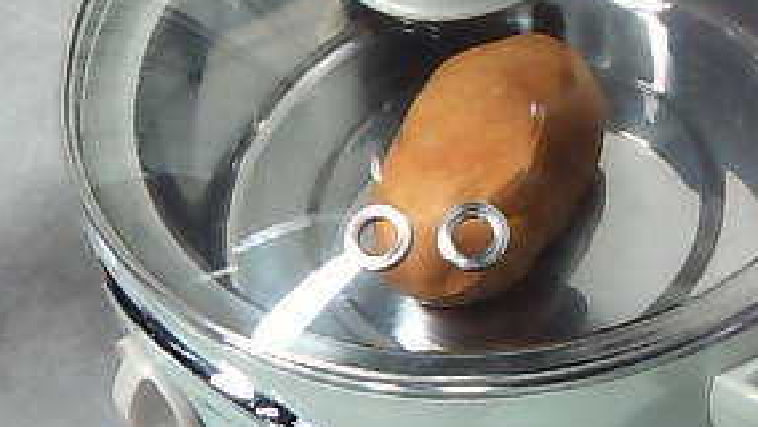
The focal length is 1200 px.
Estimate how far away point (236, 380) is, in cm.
31.3
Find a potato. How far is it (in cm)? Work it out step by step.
Position in the image: (503, 126)
Edge pixels: (424, 299), (554, 38)
Size in the image = √((554 - 424)² + (299 - 38)²) = 292 px
Actual size ≈ 8.9 cm
Depth = focal length · actual size / size in the image = 1200 · 8.9 / 292 = 36.6 cm
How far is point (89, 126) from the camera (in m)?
0.359
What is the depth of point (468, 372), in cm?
27.8
